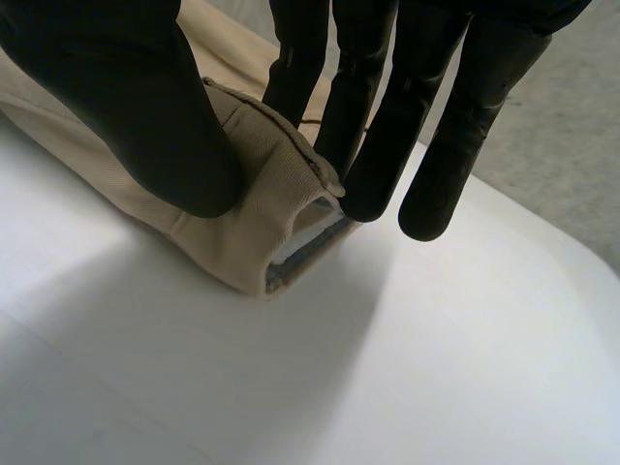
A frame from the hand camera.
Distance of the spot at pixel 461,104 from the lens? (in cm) 11.4
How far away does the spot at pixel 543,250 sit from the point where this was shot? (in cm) 41.5
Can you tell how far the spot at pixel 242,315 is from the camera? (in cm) 13.3
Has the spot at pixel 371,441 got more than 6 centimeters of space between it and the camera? yes
